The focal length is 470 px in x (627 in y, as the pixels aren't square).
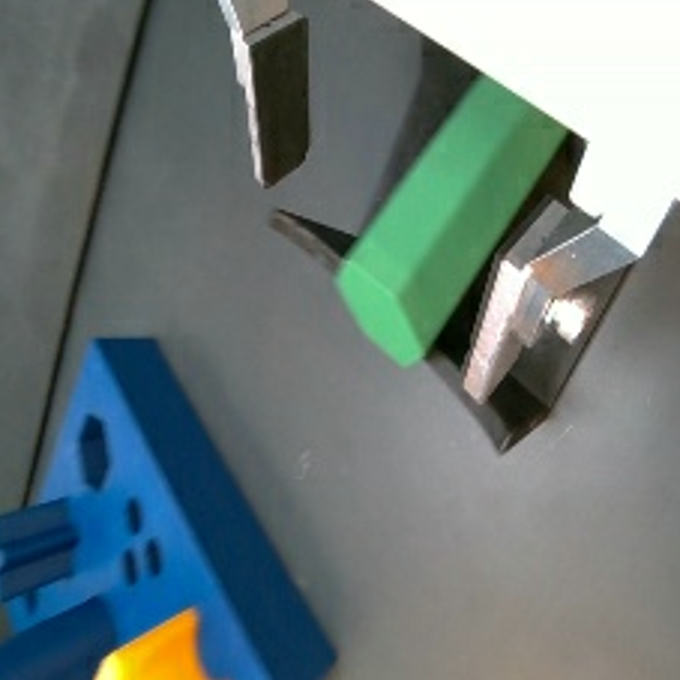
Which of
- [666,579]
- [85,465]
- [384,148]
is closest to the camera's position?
[666,579]

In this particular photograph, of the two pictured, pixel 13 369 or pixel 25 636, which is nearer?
pixel 25 636

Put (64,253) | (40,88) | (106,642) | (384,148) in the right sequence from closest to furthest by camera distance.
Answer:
(384,148), (106,642), (40,88), (64,253)

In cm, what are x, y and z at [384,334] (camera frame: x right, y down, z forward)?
(1.7, -0.2, 17.4)

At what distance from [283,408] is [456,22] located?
0.781ft

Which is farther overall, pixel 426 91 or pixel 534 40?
pixel 426 91

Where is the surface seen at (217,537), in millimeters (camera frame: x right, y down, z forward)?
(-74, 89, 281)

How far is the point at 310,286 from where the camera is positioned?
287mm

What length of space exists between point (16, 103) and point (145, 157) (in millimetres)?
107

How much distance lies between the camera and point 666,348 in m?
0.187

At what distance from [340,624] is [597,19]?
0.873 ft

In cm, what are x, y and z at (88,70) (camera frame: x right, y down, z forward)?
(-20.2, -16.3, 37.6)

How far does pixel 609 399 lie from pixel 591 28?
0.165m

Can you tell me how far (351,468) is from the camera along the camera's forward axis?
0.886 ft

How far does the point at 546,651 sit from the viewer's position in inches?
8.34

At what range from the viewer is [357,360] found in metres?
0.268

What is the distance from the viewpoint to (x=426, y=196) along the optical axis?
163mm

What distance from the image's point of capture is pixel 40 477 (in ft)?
1.560

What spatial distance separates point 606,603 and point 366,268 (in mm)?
153

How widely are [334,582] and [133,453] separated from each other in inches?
5.65

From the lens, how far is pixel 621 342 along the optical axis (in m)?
0.196

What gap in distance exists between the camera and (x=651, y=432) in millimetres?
190

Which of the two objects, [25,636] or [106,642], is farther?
[106,642]
